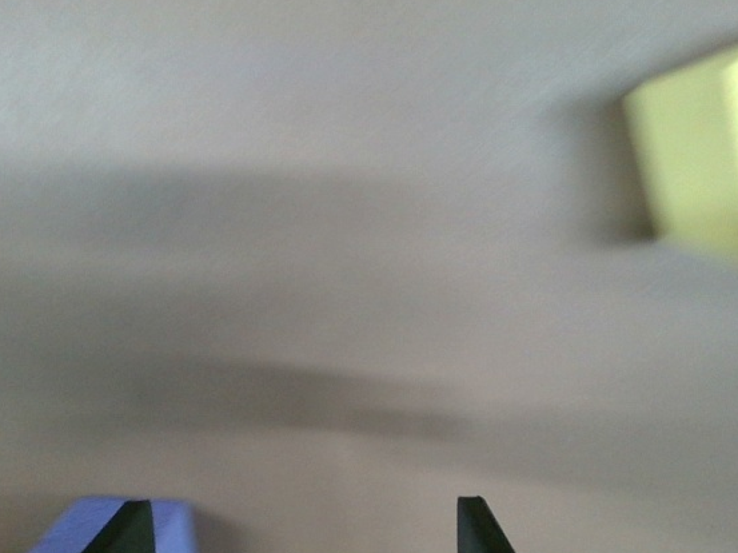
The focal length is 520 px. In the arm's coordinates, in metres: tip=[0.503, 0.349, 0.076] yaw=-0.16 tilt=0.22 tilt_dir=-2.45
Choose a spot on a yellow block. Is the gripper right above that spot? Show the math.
Yellow block: at (698, 116)
Where the gripper would land: (340, 399)
Error right in the image ≈ 0.115 m
Error up in the image ≈ 0.117 m
Image right, in the arm's axes = (cos(yaw), sin(yaw)) = (cos(-0.16), sin(-0.16)) = (0.987, -0.159)
Image up, in the arm's axes = (-sin(yaw), cos(yaw)) = (0.159, 0.987)
Move = error right · image right + error up · image up = 0.115 · (0.987, -0.159) + 0.117 · (0.159, 0.987) = (0.132, 0.097) m
New position = tip + move = (0.503, 0.349) + (0.132, 0.097) = (0.635, 0.446) m
Distance to move = √(0.132² + 0.097²) = 0.164 m
Lined up (within 0.02 m)? 0.164 ≥ 0.02, so no
